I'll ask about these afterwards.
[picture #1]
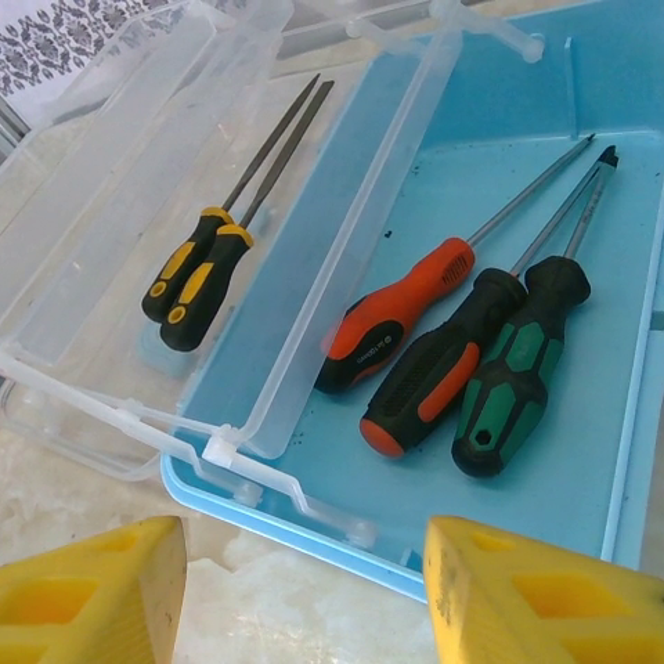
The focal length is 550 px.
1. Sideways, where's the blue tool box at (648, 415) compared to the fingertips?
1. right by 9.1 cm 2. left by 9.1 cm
1
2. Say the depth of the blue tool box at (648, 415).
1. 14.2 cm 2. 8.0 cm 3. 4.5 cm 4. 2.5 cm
1
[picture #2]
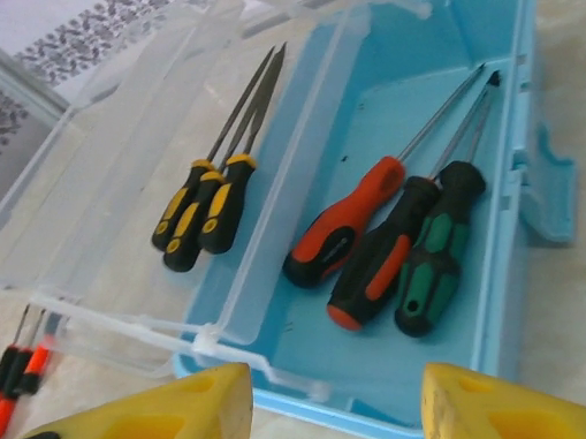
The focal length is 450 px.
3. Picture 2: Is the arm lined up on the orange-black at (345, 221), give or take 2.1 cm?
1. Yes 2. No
2
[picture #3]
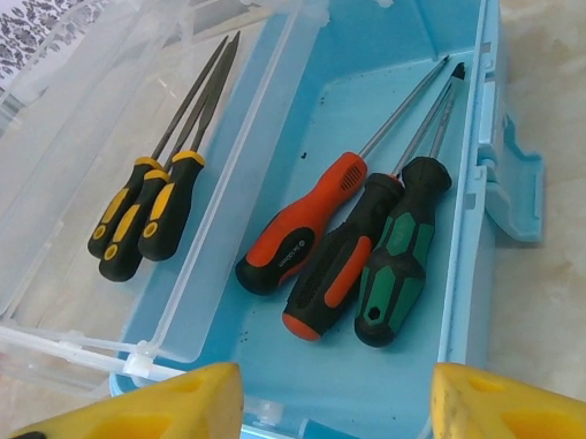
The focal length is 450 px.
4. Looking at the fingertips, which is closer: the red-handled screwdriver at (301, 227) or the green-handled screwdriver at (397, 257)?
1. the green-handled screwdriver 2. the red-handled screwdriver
1
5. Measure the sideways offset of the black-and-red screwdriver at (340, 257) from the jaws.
Right by 0.3 cm
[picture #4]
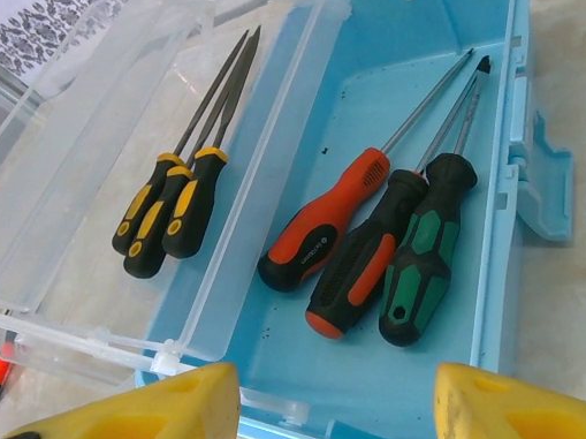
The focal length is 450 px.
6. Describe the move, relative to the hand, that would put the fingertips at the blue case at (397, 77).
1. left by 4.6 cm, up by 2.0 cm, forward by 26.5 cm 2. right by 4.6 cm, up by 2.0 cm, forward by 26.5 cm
2
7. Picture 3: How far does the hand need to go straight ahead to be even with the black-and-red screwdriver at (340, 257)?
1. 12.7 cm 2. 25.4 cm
1
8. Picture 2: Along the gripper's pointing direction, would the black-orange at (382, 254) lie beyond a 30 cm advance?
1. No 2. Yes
1
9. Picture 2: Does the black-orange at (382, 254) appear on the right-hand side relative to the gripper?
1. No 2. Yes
2
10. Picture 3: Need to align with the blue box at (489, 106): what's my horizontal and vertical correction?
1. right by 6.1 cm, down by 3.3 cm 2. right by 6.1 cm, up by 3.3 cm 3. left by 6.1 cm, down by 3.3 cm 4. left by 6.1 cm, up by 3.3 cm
2
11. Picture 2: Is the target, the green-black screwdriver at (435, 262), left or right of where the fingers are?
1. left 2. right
2
